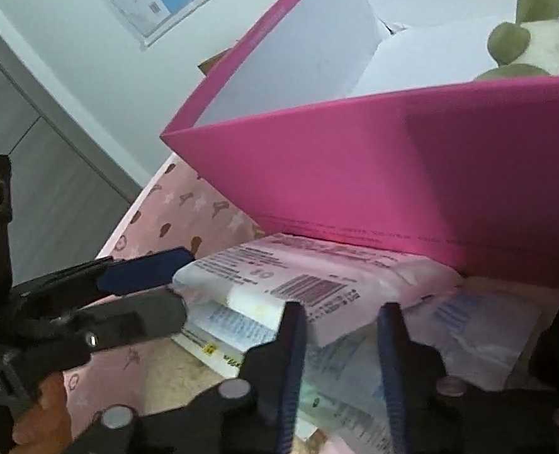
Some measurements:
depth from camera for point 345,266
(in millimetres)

159 millimetres

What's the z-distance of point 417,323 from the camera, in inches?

4.9 inches

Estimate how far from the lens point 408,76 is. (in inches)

10.9 inches

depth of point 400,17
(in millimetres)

312 millimetres

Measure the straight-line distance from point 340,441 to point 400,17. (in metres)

0.344 metres

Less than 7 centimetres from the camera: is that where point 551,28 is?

no

